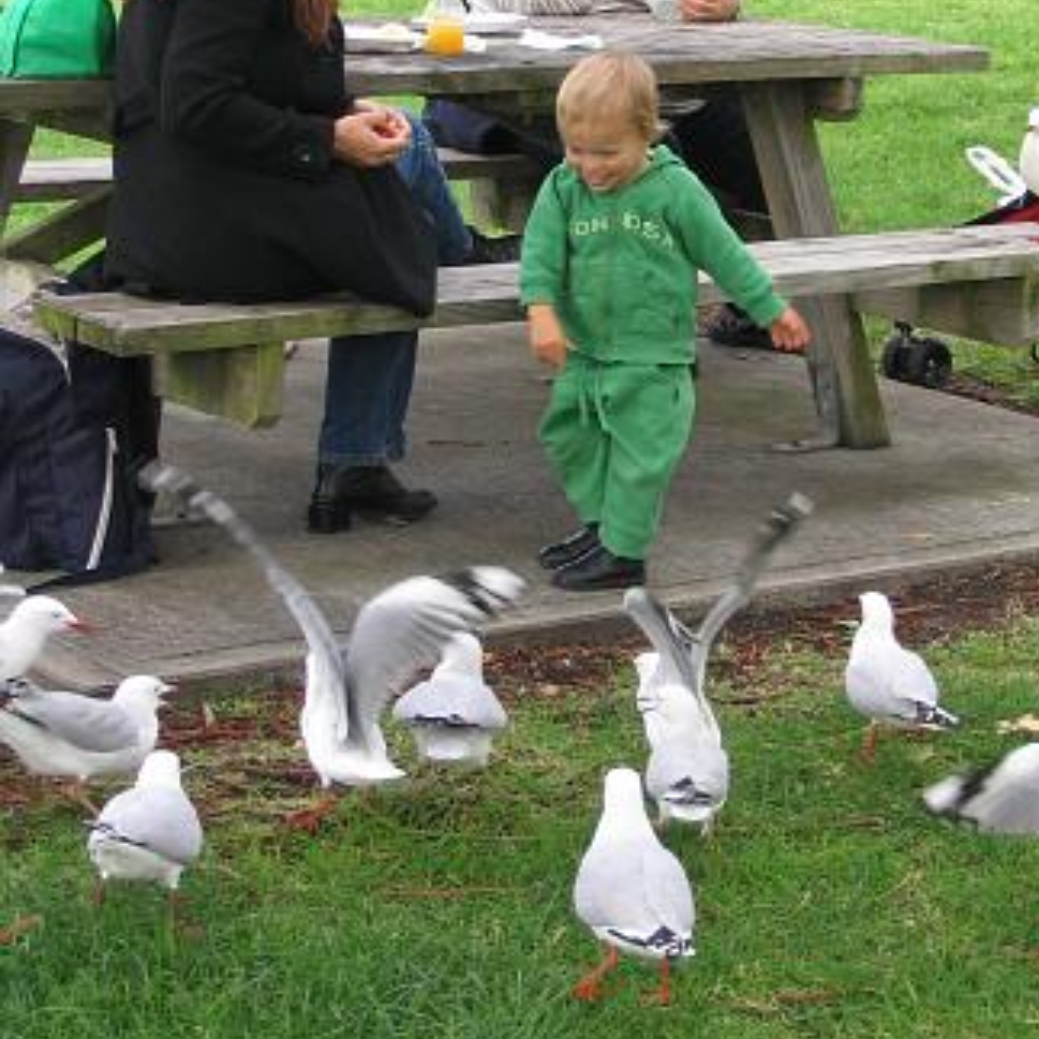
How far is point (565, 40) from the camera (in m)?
6.758
